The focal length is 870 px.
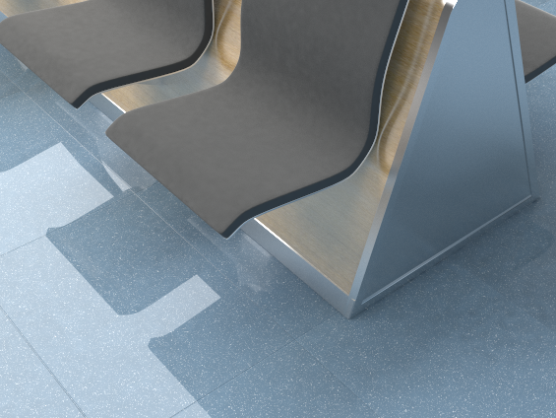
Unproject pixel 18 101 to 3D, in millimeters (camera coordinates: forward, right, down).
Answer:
(2961, -864, -359)

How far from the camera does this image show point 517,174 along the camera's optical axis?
7.62 ft

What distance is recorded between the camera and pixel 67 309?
2.20 meters

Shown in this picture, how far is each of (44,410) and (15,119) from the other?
1.22 metres

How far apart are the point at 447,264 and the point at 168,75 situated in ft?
3.24

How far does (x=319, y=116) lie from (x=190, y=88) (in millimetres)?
577

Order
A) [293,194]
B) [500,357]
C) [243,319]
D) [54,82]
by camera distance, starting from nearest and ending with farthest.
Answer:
[293,194], [500,357], [243,319], [54,82]

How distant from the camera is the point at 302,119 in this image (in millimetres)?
2099

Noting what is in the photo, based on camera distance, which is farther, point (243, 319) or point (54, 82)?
point (54, 82)

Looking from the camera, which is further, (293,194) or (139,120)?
(139,120)

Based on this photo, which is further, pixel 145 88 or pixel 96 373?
pixel 145 88

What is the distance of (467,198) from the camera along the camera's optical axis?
7.29 feet

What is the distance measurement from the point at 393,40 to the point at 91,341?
100 cm

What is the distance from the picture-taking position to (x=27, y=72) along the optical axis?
122 inches

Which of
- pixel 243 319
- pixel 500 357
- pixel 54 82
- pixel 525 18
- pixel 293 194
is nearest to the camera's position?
pixel 293 194

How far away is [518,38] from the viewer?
1994 mm

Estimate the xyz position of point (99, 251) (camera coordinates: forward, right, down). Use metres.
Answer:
(2.36, -0.47, 0.11)

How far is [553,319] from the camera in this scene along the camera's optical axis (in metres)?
2.10

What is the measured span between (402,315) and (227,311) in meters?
0.43

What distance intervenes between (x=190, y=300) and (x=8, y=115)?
109cm

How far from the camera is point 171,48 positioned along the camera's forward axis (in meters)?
2.42

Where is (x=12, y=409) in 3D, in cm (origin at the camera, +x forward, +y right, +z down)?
(197, -59, 44)

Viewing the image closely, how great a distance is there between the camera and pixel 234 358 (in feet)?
6.74
